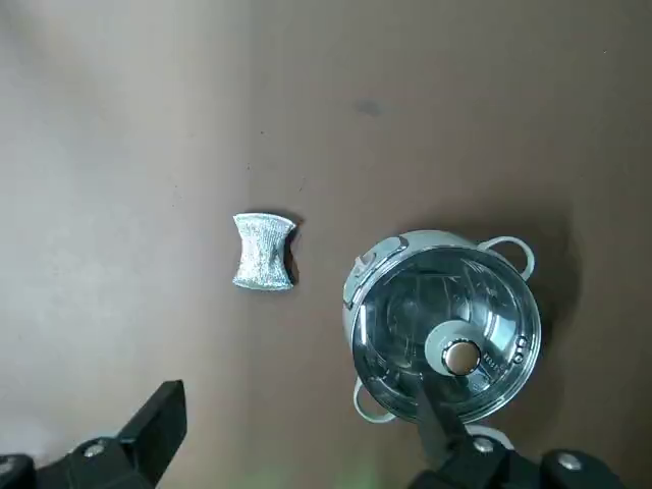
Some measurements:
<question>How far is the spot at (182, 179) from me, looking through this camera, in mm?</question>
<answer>Looks like 600 mm.</answer>
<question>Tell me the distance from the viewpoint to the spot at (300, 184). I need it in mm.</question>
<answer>Around 601 mm.</answer>
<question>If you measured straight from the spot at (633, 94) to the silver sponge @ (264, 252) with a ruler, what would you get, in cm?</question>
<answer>~59.6 cm</answer>
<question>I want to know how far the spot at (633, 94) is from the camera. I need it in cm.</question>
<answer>Estimated at 57.9 cm.</answer>
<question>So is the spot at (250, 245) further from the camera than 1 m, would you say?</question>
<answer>No</answer>
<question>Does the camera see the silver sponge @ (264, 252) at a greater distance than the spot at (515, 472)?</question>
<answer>Yes</answer>
